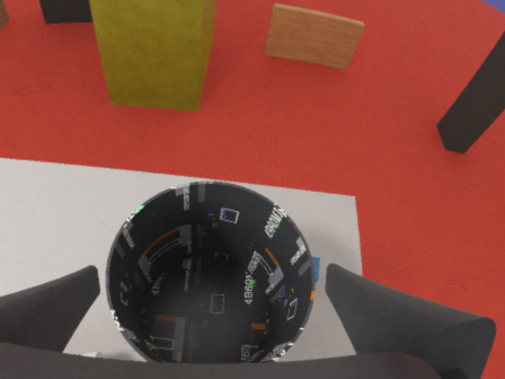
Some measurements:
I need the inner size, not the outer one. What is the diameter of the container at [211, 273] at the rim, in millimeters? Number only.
115

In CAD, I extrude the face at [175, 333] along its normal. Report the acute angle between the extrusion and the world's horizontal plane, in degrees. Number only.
90

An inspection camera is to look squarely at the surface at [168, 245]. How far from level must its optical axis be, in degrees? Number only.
0

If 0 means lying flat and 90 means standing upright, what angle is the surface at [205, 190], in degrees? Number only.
89

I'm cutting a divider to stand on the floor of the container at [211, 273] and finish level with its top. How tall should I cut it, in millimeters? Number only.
134

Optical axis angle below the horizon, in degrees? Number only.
58

